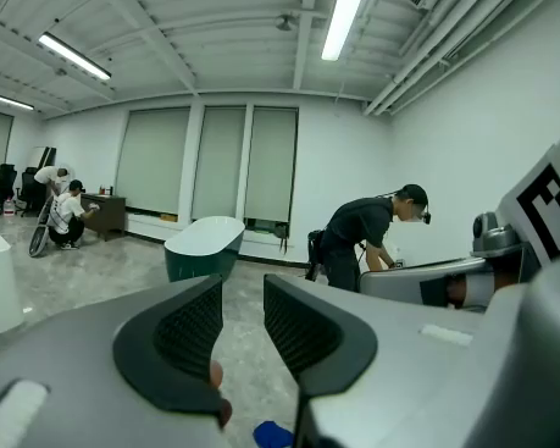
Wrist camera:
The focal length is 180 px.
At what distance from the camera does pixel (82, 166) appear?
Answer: That's 245.9 cm.
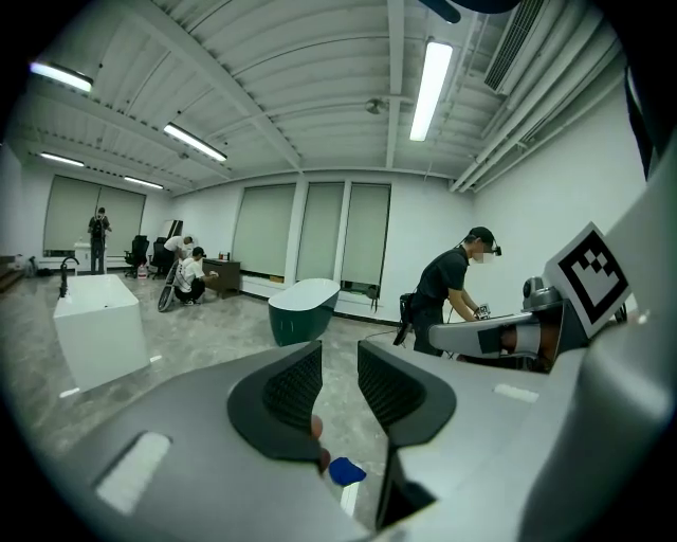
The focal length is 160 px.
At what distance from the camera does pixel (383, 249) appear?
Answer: That's 278.3 cm.
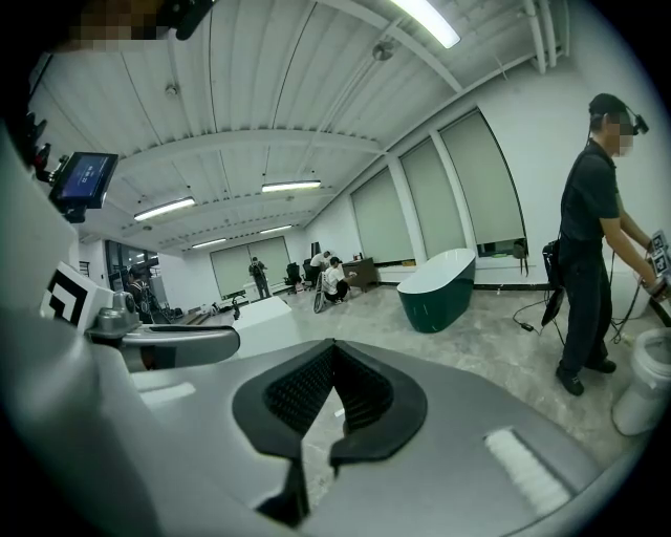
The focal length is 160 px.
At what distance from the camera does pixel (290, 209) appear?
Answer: That's 485.5 cm.
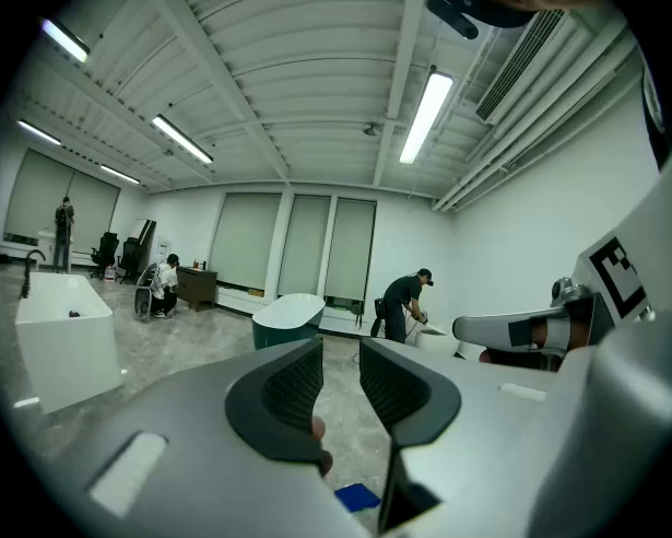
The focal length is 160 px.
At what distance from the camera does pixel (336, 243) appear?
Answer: That's 297.9 cm.
